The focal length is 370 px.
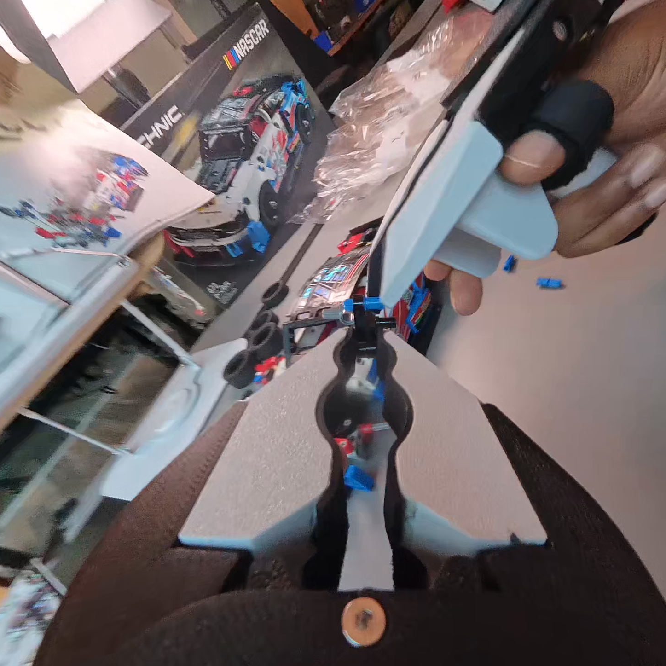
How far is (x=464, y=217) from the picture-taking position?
0.440 ft

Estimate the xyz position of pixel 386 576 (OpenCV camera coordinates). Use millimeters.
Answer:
(31, 134, 187)

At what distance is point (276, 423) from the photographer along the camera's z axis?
8.9cm

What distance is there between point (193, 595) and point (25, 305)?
41.5 centimetres

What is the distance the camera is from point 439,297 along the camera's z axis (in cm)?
31.8

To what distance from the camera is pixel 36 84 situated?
4.259m

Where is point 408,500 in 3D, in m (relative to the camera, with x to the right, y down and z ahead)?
(0.015, 0.032, 0.067)

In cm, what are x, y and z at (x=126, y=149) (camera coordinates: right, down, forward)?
(-25.4, -22.6, 52.4)

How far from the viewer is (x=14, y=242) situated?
1.277 ft

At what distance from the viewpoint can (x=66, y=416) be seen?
12.656 feet

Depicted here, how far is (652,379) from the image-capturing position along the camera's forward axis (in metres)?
0.168

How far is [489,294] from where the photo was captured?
28.1 cm

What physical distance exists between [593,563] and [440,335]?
23.9 centimetres

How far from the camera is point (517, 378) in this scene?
0.712 ft

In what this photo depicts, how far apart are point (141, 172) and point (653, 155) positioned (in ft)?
1.727

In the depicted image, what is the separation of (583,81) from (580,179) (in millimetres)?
48
